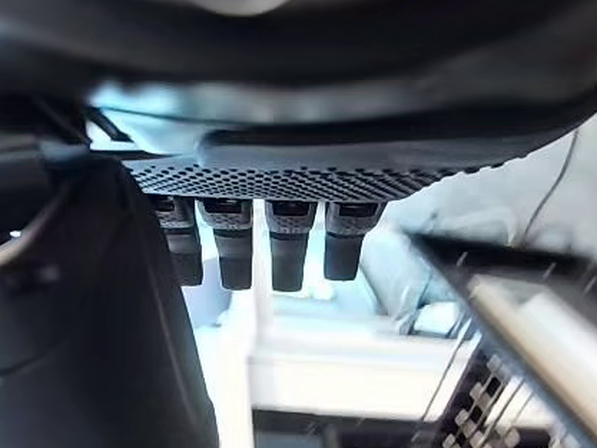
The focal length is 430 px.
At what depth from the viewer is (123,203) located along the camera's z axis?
62mm

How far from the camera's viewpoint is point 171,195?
11.2 cm

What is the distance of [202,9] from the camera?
0.05m

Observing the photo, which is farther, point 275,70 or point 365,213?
point 365,213

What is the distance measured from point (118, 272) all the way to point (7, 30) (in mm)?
31

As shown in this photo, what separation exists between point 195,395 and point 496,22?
0.231 feet

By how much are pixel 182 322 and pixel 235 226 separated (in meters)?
0.08

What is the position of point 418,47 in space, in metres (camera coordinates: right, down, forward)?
(0.013, -0.020, 0.051)

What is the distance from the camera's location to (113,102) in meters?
0.05

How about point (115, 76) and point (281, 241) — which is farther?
point (281, 241)

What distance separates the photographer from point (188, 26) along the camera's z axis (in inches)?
1.85

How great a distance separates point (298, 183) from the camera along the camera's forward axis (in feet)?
0.30

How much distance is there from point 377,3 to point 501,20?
0.047 feet

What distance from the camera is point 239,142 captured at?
0.207 ft

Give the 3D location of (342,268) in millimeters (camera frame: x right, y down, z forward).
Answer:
(17, 18, 172)

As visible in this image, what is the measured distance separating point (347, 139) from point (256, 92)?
16 millimetres

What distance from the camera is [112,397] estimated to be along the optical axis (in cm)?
5.7

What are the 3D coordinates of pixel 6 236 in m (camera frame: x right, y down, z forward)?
(-0.038, 0.002, 0.053)

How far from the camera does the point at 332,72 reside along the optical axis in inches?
2.06
